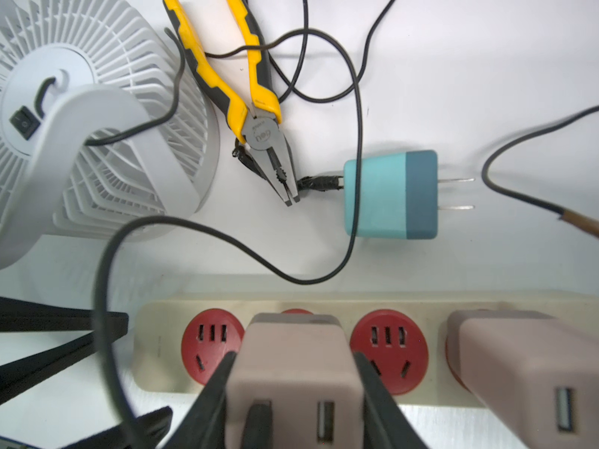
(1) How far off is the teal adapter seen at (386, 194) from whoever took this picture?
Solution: It's roughly 13.0 cm from the lens.
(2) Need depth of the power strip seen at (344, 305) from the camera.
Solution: Depth: 13.2 cm.
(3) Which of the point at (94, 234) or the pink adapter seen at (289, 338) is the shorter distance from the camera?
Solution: The pink adapter seen at (289, 338), I think.
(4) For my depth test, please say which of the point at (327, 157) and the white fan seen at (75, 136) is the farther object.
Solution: the point at (327, 157)
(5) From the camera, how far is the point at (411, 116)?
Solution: That's 16.7 cm.
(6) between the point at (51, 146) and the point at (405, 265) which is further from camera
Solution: I think the point at (405, 265).
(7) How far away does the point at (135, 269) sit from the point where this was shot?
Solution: That's 17.6 cm.
